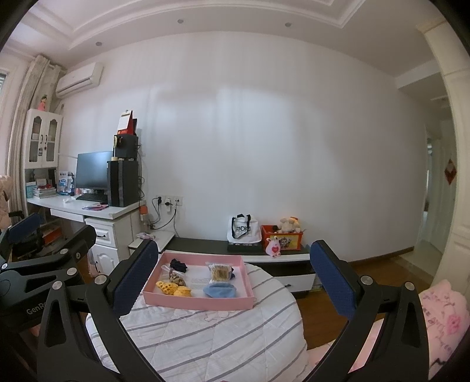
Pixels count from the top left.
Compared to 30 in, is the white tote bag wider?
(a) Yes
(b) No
b
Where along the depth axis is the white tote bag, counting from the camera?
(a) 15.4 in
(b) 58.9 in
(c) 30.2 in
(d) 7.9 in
b
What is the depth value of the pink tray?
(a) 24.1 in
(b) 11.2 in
a
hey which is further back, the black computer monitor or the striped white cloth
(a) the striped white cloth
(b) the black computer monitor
b
